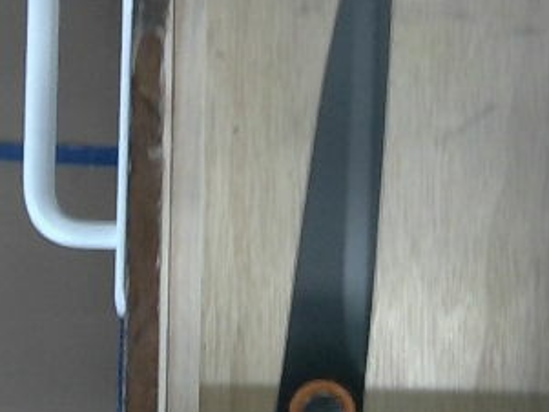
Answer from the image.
Estimate the distance from the camera to the spot at (165, 272). In cm, please.
Answer: 24.6
How much distance separates the camera from the spot at (444, 396) in cm?
Answer: 30.7
Can you tell how much farther the camera is from the spot at (256, 90) than from the spot at (336, 369) in cm?
Answer: 15.9
What distance is the spot at (511, 389) from the camera at in cm?
Answer: 30.9
What's the depth to the spot at (529, 223) in cm?
Answer: 31.0
From the camera, how far is the spot at (278, 130) in cm?
Answer: 30.4
